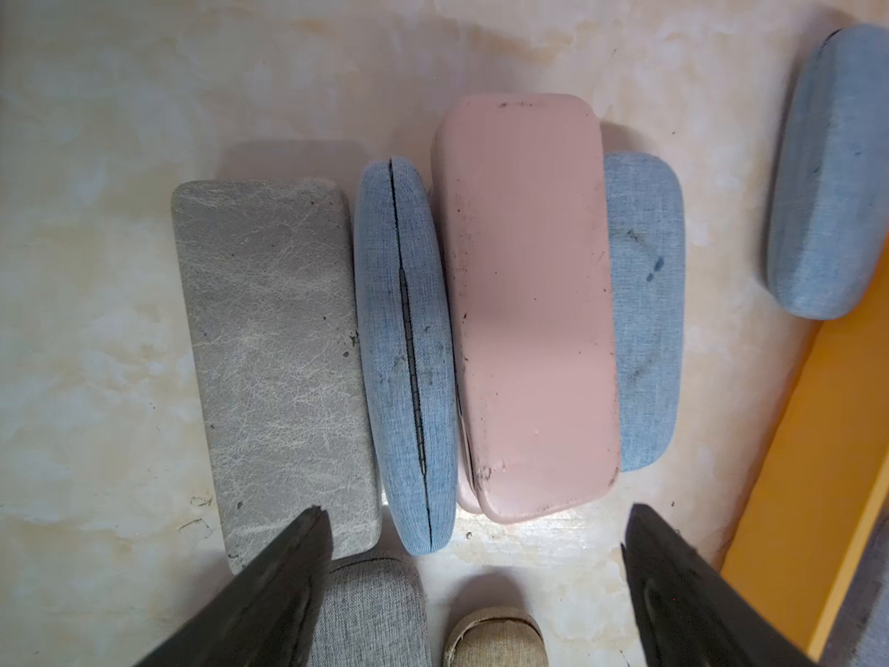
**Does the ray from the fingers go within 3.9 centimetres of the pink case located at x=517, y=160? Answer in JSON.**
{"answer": false}

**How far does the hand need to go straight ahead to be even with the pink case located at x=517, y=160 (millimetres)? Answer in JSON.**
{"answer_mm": 87}

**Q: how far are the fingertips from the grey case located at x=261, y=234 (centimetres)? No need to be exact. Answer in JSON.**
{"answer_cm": 13}

